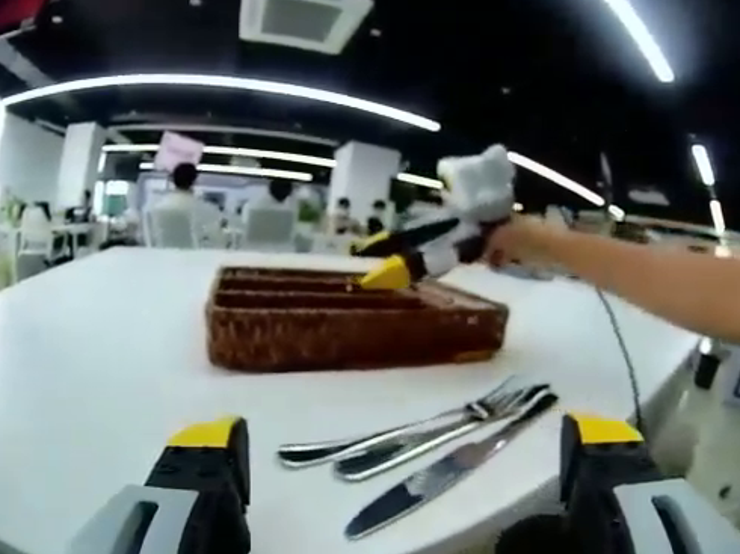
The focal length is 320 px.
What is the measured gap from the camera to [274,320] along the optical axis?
26.0 cm

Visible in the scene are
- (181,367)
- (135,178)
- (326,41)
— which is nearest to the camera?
(181,367)

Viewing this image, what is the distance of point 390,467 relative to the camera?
0.517 feet

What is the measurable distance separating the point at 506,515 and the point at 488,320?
0.852 ft

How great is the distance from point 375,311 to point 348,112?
4514 millimetres

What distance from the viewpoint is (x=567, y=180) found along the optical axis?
4091mm

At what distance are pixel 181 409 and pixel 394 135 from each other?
4849 mm

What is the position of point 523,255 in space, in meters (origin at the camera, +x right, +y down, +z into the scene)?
(0.167, -0.024, 0.322)

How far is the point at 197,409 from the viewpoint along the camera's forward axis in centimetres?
18.3

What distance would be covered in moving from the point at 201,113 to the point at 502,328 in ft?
16.930

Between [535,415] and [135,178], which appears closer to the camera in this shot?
[535,415]

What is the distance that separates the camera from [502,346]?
38.0 cm

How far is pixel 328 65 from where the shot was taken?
9.197 feet

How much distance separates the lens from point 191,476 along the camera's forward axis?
0.065m

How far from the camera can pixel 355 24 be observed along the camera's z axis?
6.031 feet

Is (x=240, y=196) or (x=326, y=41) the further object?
(x=240, y=196)

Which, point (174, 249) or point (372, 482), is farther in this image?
point (174, 249)

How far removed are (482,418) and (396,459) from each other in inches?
3.30

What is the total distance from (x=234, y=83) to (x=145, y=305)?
11.637ft

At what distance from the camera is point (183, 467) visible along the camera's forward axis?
68 millimetres

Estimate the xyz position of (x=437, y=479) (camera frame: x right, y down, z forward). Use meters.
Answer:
(0.035, 0.111, 0.148)

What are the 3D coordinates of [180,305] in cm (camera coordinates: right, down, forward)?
(-27.5, 3.9, 40.5)

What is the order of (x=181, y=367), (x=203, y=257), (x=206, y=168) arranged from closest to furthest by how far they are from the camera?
(x=181, y=367) < (x=203, y=257) < (x=206, y=168)
